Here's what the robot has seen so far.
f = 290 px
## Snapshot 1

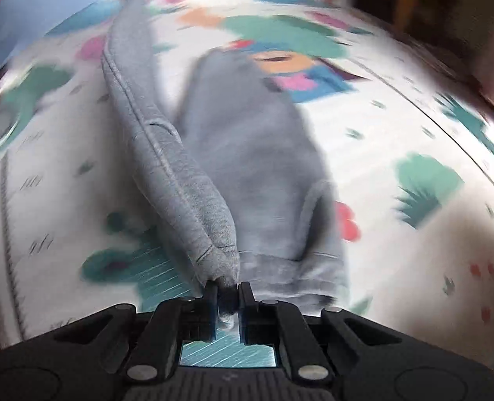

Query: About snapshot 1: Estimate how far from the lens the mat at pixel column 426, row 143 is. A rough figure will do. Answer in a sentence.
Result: The depth is 474 millimetres.
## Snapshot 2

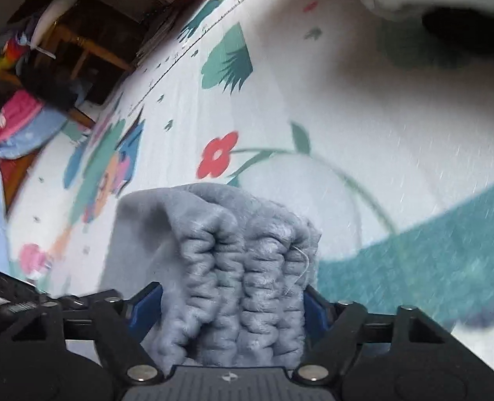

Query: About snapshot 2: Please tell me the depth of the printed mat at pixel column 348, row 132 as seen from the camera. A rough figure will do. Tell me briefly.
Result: Somewhere near 185 millimetres.
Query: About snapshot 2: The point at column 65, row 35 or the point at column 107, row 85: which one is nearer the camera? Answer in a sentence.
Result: The point at column 65, row 35 is nearer the lens.
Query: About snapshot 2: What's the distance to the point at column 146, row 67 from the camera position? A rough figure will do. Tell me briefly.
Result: Around 849 millimetres.
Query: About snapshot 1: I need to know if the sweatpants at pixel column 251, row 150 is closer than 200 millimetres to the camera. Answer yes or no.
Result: No.
